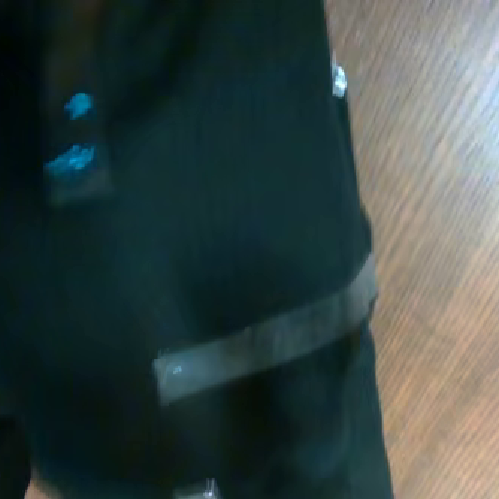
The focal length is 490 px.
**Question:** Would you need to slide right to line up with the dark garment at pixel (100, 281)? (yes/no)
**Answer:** No

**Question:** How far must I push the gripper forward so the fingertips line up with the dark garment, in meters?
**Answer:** Approx. 0.022 m

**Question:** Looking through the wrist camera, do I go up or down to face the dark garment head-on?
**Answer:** Up

